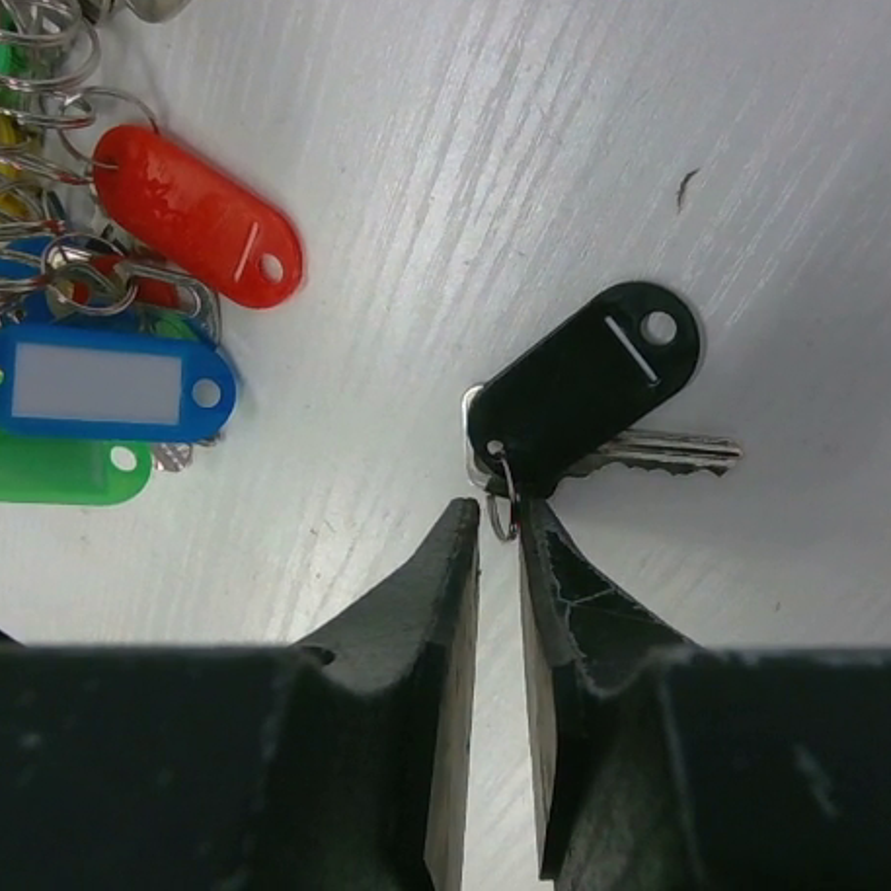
1. Work out how long the black tag @ (622, 353) is.
A. 4.8 cm B. 7.2 cm C. 10.7 cm D. 16.2 cm
A
2. How much jaw opening does the black tag @ (622, 353) require?
A. 0.6 cm B. 4.2 cm C. 2.1 cm D. 1.1 cm
C
3. What's the biggest dimension of the red tag @ (164, 193)?
A. 1.7 cm B. 2.9 cm C. 8.1 cm D. 4.8 cm
D
4. What's the as-the-crow-flies distance from the red tag @ (164, 193) to the black tag @ (622, 353)?
A. 9.6 cm B. 14.7 cm
A
